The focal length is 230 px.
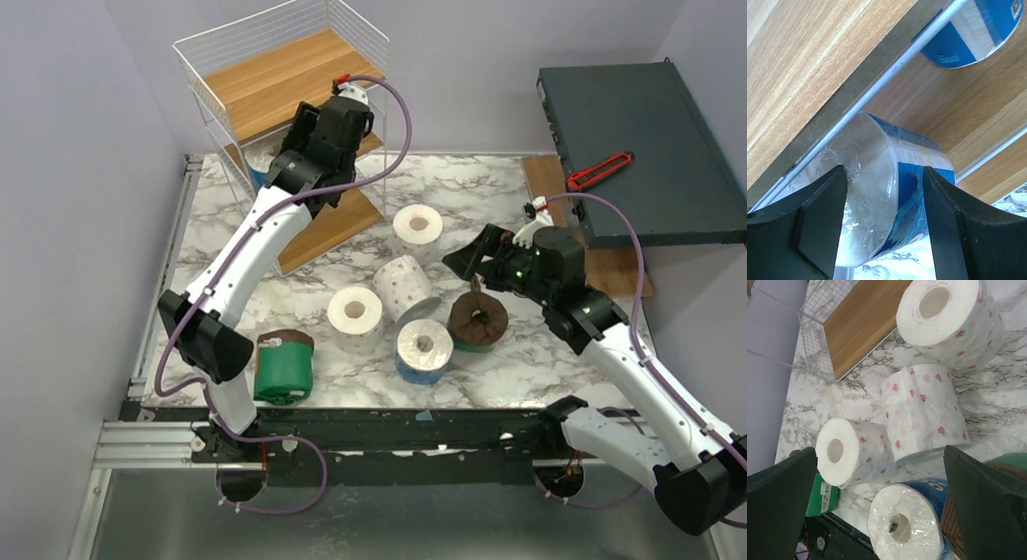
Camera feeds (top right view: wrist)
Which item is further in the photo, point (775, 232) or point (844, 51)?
point (844, 51)

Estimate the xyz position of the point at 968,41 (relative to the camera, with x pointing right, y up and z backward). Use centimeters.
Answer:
(7.0, 8.5, -19.4)

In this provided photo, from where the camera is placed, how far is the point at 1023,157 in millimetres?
389

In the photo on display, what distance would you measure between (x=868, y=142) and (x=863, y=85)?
62 millimetres

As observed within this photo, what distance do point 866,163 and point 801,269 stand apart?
7.0 centimetres

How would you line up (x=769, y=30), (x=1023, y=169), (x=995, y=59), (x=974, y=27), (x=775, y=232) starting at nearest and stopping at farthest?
(x=775, y=232), (x=769, y=30), (x=974, y=27), (x=995, y=59), (x=1023, y=169)

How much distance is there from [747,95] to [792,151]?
59mm

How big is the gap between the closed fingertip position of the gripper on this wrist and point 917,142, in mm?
35

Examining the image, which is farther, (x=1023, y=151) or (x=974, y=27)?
(x=1023, y=151)

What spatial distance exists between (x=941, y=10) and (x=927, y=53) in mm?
165

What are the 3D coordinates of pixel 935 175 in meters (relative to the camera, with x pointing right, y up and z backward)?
(0.026, -0.019, -0.119)

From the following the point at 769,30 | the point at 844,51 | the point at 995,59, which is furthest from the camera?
the point at 995,59

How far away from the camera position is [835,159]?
0.147 m

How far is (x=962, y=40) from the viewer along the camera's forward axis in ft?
0.630

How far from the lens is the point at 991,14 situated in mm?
174

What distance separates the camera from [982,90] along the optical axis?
0.215m

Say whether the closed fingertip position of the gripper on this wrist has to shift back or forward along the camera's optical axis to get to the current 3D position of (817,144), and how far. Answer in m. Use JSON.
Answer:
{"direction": "back", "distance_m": 0.057}

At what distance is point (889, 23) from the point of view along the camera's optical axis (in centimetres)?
6.8

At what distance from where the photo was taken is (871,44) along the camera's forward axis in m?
0.070

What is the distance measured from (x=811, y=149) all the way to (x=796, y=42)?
0.050 m

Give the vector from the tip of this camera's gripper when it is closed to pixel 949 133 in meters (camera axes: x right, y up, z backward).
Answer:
(0.064, 0.027, -0.077)

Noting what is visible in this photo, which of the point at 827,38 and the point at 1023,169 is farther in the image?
the point at 1023,169

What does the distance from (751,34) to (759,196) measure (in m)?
0.106

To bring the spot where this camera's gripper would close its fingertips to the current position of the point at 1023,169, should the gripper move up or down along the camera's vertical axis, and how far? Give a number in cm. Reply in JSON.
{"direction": "down", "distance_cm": 3.0}

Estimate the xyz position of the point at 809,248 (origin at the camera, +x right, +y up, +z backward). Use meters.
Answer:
(-0.027, -0.037, -0.078)

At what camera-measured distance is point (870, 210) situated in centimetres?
13.4

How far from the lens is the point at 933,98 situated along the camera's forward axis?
0.808ft
